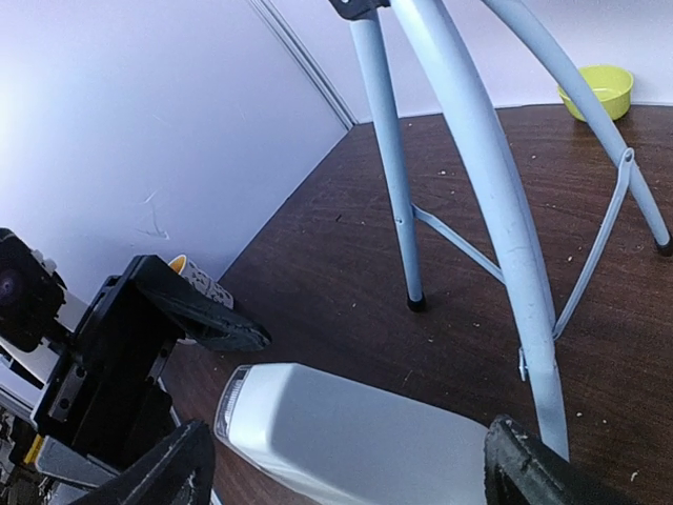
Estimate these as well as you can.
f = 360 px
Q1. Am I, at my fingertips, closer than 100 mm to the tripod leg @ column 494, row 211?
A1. yes

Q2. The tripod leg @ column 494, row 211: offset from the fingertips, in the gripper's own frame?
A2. right: 46 mm, then up: 56 mm, then forward: 38 mm

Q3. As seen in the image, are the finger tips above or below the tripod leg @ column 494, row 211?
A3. below

